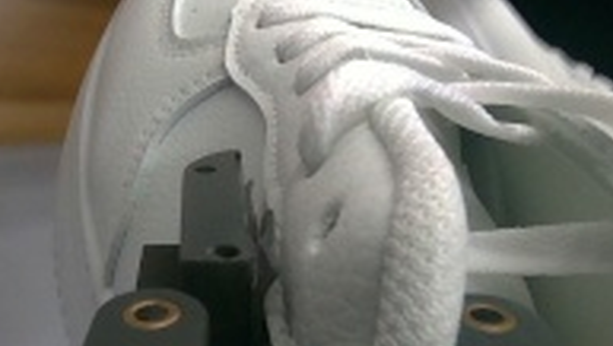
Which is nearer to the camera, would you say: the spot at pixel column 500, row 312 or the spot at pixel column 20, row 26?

the spot at pixel column 500, row 312

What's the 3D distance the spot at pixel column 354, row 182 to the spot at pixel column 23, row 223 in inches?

9 inches

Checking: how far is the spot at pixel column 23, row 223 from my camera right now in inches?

11 inches

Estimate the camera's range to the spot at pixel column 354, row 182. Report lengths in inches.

4 inches

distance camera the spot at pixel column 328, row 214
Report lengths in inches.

4 inches

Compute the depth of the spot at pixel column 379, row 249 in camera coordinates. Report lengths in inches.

3 inches

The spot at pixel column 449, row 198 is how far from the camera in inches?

3 inches

